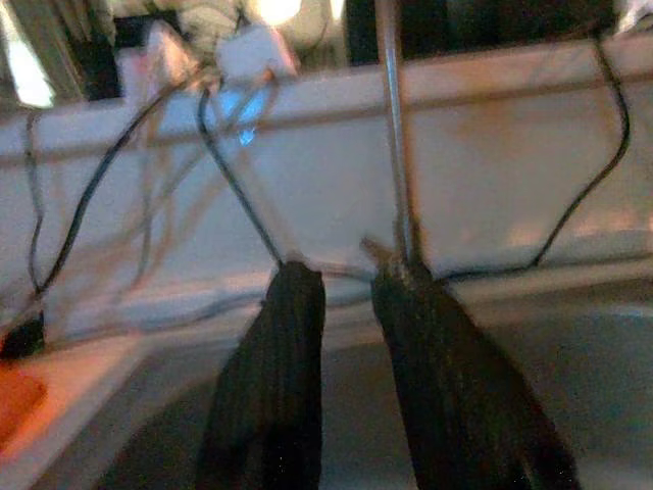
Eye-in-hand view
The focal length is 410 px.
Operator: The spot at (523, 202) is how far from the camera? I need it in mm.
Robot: 455 mm
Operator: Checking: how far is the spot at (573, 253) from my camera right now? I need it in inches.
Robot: 18.1 in
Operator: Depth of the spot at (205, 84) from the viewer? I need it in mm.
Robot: 402 mm
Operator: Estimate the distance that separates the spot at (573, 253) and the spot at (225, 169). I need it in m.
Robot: 0.399 m
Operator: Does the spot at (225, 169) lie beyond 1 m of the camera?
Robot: no
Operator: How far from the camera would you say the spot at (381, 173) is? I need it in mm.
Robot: 433 mm
